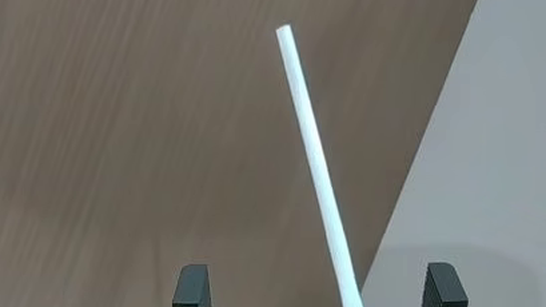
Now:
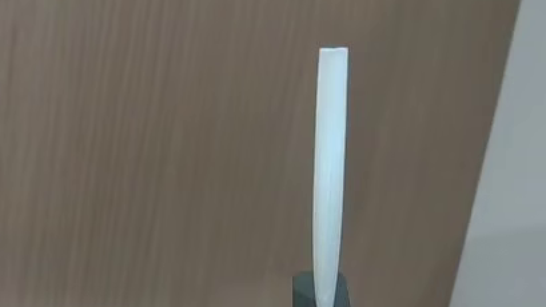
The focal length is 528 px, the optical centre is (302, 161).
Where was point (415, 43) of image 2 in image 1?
[399, 43]
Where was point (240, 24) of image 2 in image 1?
[247, 0]
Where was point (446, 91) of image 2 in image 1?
[423, 91]
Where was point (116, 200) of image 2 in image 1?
[125, 124]
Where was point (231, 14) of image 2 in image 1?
out of view
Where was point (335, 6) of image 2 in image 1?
out of view
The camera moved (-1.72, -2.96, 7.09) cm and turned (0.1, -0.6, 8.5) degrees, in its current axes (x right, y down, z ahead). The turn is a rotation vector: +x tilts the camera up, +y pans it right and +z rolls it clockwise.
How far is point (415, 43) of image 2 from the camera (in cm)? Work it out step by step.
Match in image 1: (399, 43)
Lens distortion: small
Corrected for the turn = (399, 43) rotated by (-0.1, 0.6, -8.5) degrees = (386, 30)
Parallax in x = 386 - 415 = -29 px
Pixels from centre = 386 - 302 = 84 px
Depth = (focal length · move right - pixels from centre · move ahead) / parallax = (528 · (-1.72) - 84 · 7.09) / (-29) = (-908.16 - 595.56) / (-29) = -1503.72 / (-29) = 51.9 cm
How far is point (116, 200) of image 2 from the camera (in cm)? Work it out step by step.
Match in image 1: (125, 124)
Lens distortion: small
Corrected for the turn = (125, 124) rotated by (-0.1, 0.6, -8.5) degrees = (128, 151)
Parallax in y = 151 - 200 = -49 px
Pixels from centre = 151 - 161 = -10 px
Depth = (focal length · move down - pixels from centre · move ahead) / parallax = (528 · (-2.96) - (-10) · 7.09) / (-49) = (-1562.88 - (-70.9)) / (-49) = -1491.98 / (-49) = 30.4 cm
